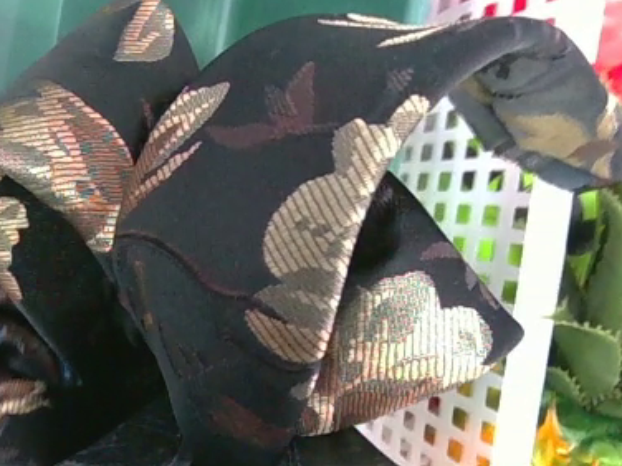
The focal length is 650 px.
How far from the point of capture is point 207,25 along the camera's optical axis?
0.690 feet

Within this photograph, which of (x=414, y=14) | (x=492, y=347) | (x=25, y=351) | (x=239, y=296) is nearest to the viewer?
(x=239, y=296)

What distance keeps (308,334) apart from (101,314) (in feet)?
0.173

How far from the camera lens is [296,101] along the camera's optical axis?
0.086m

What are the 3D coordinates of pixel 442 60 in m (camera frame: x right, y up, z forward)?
(0.017, 0.022, 0.086)

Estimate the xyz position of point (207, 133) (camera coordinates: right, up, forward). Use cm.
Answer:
(-1.4, 1.3, 8.9)

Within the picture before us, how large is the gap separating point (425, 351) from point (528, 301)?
0.085 m

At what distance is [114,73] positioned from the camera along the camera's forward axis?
10.1cm

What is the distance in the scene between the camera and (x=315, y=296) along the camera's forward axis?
3.04 inches

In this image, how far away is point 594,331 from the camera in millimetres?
175

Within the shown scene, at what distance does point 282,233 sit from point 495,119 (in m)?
0.064

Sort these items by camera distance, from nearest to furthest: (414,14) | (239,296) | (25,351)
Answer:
(239,296) < (25,351) < (414,14)

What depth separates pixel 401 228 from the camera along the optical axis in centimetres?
9.7

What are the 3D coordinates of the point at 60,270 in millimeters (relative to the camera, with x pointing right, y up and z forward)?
(-41, -6, 105)

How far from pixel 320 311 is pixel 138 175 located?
0.034 meters

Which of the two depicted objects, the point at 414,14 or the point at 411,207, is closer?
the point at 411,207

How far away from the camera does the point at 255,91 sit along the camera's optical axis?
0.090 metres

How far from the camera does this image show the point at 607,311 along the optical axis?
179 mm

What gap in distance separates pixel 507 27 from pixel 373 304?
1.67 inches

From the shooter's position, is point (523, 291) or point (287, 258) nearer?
point (287, 258)

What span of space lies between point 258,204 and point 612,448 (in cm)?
14.8

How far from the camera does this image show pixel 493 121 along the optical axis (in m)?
0.126

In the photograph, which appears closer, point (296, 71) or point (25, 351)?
point (296, 71)
